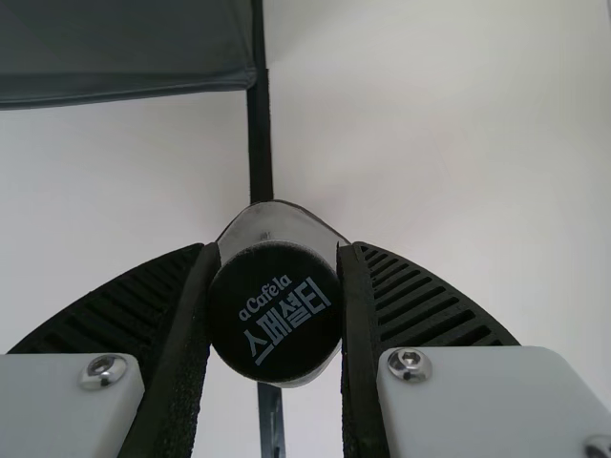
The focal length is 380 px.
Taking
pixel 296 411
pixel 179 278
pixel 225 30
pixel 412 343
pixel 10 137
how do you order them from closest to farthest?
pixel 412 343, pixel 179 278, pixel 225 30, pixel 296 411, pixel 10 137

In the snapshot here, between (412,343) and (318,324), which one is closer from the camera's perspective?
(412,343)

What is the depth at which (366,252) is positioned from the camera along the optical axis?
0.111m

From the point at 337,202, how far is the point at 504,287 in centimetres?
14.9

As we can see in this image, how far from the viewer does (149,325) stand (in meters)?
0.081

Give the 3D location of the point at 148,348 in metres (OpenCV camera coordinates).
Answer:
(-0.031, 0.024, 0.074)

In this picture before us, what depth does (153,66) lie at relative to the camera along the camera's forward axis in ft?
0.894

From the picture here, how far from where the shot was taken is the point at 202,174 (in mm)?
304

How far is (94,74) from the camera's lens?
0.276 meters

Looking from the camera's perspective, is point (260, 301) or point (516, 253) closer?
point (260, 301)

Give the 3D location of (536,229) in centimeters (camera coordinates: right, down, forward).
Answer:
(18.8, 0.1, 30.4)

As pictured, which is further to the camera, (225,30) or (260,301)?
(225,30)

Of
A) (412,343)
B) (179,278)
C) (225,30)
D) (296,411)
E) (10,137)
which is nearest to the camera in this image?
(412,343)

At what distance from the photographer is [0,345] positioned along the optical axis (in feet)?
0.932

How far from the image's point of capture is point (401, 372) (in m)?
0.062

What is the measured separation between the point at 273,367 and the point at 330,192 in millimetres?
217

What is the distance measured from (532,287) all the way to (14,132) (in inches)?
17.33

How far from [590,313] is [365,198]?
20.2 centimetres

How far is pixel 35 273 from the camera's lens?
29.1 cm

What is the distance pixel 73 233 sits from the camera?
296 mm

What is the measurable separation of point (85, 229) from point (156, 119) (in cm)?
10.5

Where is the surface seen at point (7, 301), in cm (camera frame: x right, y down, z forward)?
(-23.3, 5.6, 28.8)

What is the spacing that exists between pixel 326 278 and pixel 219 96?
0.259m
